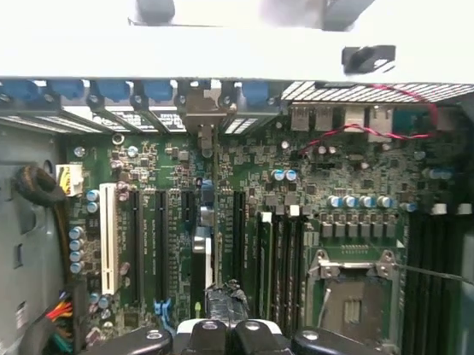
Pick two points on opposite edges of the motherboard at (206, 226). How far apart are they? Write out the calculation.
True size ≈ 27.7 cm
Endpoints: (70, 223), (412, 232)
Apparent size = sqrt((412 - 70)^2 + (232 - 223)^2) = 342 px
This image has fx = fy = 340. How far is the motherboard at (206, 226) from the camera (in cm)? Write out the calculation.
Distance = focal length * true size / apparent size = 340 * 27.7 / 342 = 27.5 cm
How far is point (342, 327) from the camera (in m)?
0.277
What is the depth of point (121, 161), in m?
0.265
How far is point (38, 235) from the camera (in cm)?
23.5
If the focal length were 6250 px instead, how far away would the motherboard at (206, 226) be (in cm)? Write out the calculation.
Distance = focal length * true size / apparent size = 6250 * 27.7 / 342 = 506.2 cm
